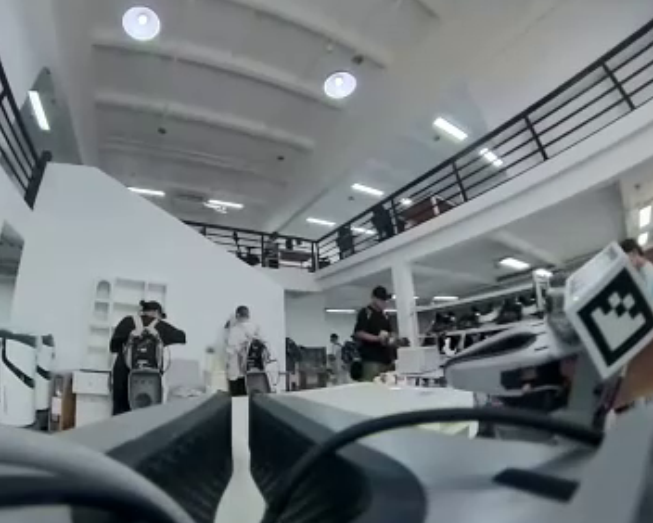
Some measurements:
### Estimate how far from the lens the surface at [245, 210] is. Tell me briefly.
Around 917 cm.

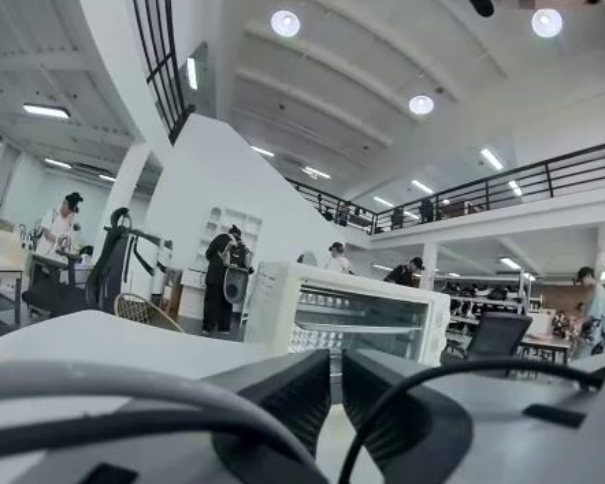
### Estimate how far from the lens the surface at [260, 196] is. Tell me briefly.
Around 397 cm.

